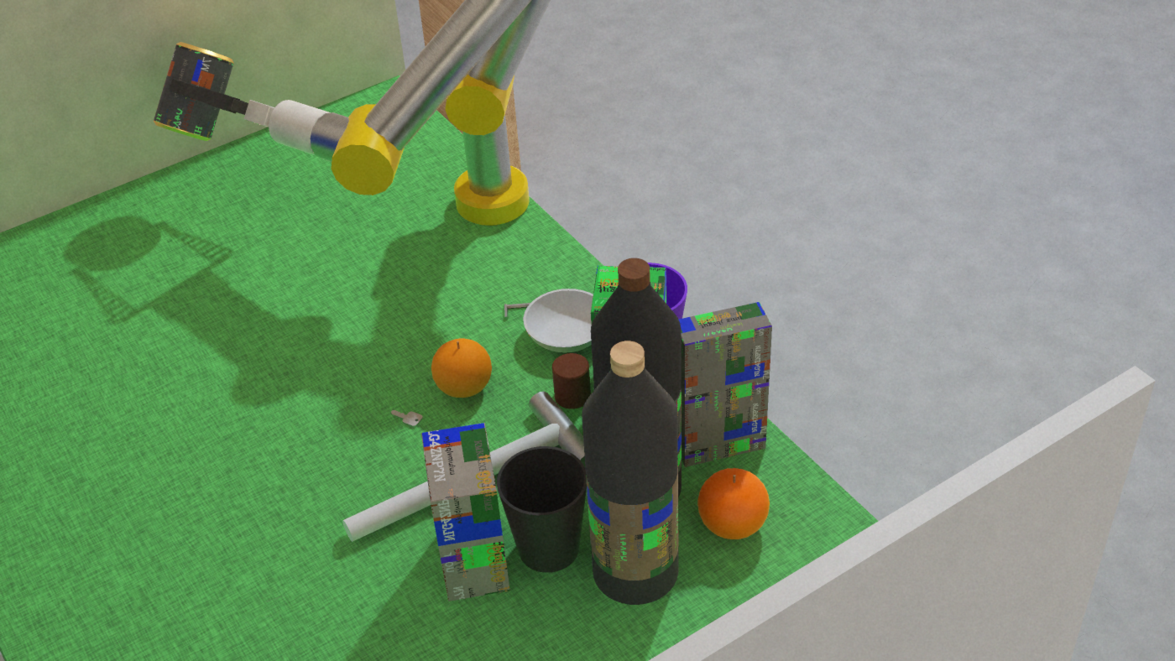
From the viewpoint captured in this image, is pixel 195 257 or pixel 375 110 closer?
pixel 375 110

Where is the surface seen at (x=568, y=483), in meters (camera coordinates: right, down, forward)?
(-0.019, 0.157, 1.543)

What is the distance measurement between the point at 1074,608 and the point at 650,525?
0.39 meters

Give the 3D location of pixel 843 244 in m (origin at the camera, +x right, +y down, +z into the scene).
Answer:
(0.527, -0.177, 3.101)

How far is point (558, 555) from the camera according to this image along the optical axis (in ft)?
5.01

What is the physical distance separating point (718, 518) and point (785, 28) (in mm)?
2390

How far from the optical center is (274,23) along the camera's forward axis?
2055 millimetres

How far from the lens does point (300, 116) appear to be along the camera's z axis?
5.895ft

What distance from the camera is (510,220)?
1959mm

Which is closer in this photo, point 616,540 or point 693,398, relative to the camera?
point 616,540

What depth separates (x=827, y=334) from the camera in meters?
2.91

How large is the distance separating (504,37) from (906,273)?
1467 millimetres

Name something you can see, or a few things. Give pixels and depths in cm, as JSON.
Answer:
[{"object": "hammer", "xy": [419, 495], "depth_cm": 160.1}, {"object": "key", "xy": [409, 418], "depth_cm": 171.2}]

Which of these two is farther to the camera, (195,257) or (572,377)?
(195,257)

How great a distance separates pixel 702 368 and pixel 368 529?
0.39 metres

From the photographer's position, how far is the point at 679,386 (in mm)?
1503

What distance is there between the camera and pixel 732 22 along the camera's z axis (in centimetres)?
373.2

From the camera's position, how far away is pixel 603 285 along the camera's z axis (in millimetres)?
1582
